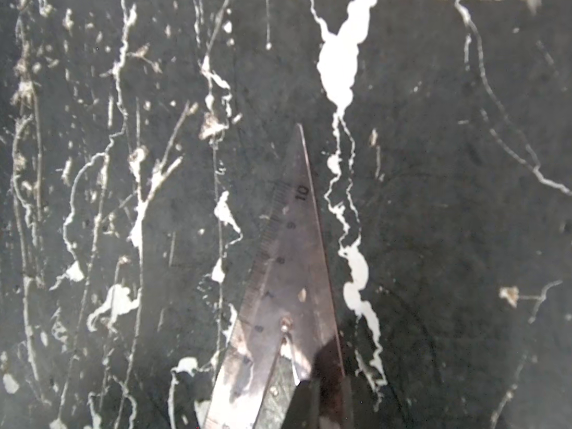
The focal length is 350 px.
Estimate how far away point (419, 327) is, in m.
0.085
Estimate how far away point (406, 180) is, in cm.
8.3
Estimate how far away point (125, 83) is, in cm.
9.7
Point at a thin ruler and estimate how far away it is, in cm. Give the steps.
Location: (284, 326)
Opposite edges: (239, 314), (338, 345)
Apparent size = √((338 - 239)² + (345 - 314)²) = 104 px
True size ≈ 2.7 cm
Distance = focal length · true size / apparent size = 350 · 2.7 / 104 = 9.1 cm
